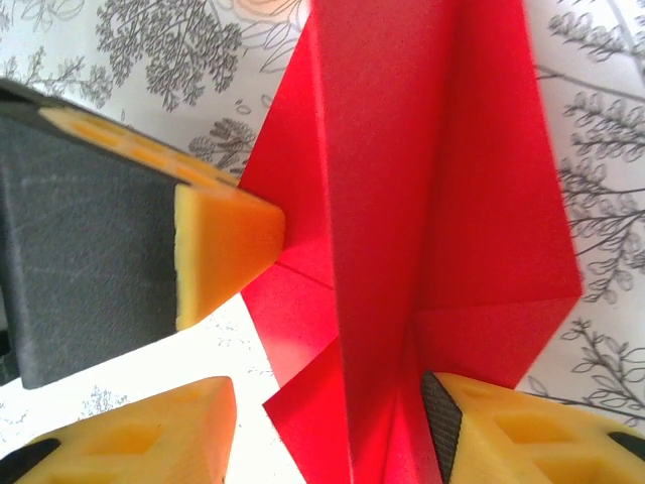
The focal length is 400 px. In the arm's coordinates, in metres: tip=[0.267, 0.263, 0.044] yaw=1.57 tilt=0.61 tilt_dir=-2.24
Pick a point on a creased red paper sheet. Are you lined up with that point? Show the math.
Creased red paper sheet: pixel (428, 257)
Where the gripper would land, going straight down: (379, 349)
Error right in the picture ≈ 0.017 m
Error up in the picture ≈ 0.031 m
Picture right, in the arm's axes = (cos(yaw), sin(yaw)) = (cos(1.57), sin(1.57)) = (0.001, 1.000)
Picture up, in the arm's axes = (-sin(yaw), cos(yaw)) = (-1.000, 0.001)
Move = error right × picture right + error up × picture up = 0.017 × (0.001, 1.000) + 0.031 × (-1.000, 0.001) = (-0.031, 0.017) m
Target = tip + move = (0.267, 0.263) + (-0.031, 0.017) = (0.236, 0.280) m
Distance to move = √((-0.031)² + 0.017²) = 0.035 m
Lined up (within 0.02 m)? 0.035 ≥ 0.02, so no
